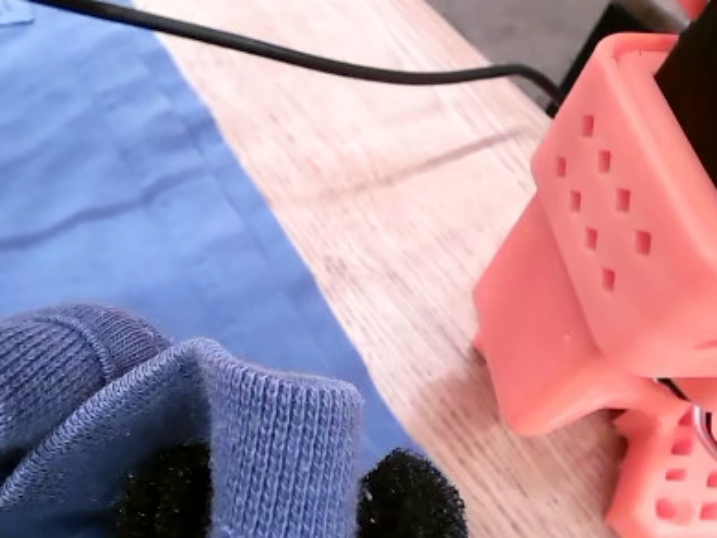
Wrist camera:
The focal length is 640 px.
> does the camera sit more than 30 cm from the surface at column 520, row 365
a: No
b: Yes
a
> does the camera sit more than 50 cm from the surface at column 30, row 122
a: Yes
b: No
b
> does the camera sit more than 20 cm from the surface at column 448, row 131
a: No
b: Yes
b
